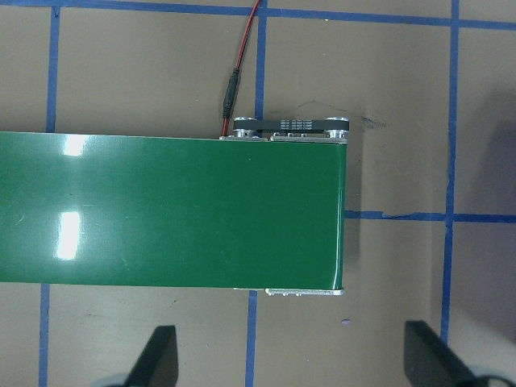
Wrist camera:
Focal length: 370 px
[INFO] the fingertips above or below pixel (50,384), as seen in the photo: Above.
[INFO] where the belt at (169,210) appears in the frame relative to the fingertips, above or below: Above.
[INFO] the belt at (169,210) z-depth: 37.6 cm.
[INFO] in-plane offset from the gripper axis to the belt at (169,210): 10.4 cm to the left, 2.1 cm up.
